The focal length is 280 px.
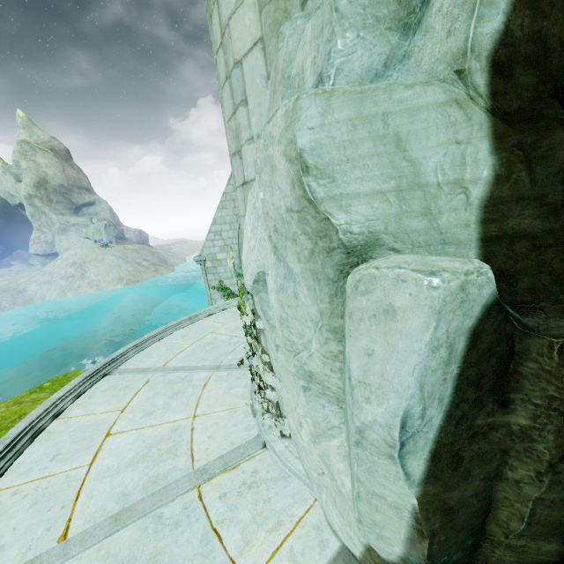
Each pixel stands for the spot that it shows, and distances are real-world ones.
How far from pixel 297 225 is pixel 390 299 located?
73 centimetres

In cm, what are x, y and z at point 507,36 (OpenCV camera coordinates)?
(96, -105, 121)

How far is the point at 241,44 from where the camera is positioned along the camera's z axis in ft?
9.09

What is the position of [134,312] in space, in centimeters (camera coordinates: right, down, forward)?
(-2190, 451, 4184)

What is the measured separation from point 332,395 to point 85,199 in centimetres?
7235

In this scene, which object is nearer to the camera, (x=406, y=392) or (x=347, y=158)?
(x=406, y=392)

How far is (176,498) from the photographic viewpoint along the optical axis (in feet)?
11.3

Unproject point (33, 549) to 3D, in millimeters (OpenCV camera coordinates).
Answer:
(-2708, 2919, 3078)

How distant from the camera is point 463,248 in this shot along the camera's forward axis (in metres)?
1.32

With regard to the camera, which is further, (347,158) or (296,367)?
(296,367)

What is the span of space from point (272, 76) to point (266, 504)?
4.42 m

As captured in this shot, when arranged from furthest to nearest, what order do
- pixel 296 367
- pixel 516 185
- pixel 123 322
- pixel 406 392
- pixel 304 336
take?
pixel 123 322
pixel 296 367
pixel 304 336
pixel 516 185
pixel 406 392

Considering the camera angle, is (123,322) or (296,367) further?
(123,322)

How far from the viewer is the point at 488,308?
1.07 m

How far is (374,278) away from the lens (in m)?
1.15

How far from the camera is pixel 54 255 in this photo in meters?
54.8

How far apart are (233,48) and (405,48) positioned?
2138 mm

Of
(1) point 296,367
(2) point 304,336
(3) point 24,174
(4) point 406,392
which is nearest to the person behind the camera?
(4) point 406,392

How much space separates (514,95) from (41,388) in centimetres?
1498

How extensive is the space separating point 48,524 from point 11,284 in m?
56.2

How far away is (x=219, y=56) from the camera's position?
3.32 meters

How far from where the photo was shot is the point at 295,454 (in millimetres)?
3684

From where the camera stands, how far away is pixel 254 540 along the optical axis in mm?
2889
